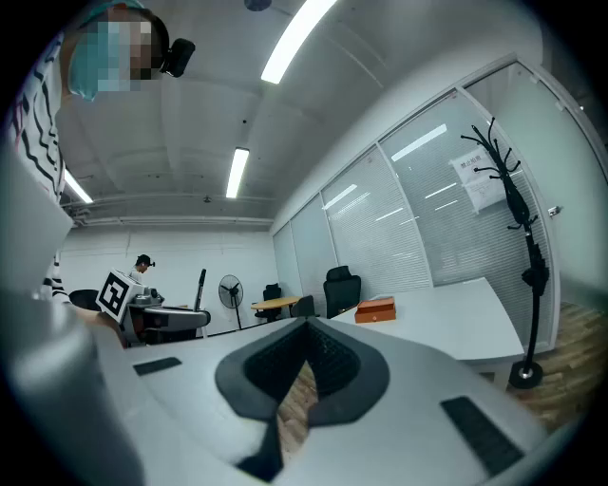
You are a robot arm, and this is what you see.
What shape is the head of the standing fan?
round
Are the camera and the point at (362, 298) less than 8 feet apart? Return JSON.
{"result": true}
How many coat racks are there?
There is one coat rack.
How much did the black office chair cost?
I can't tell the chair's price from the photo.
Which of the box at (376, 308) or the point at (328, 171) is the shorter distance from the camera? Return JSON.
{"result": "box at (376, 308)"}
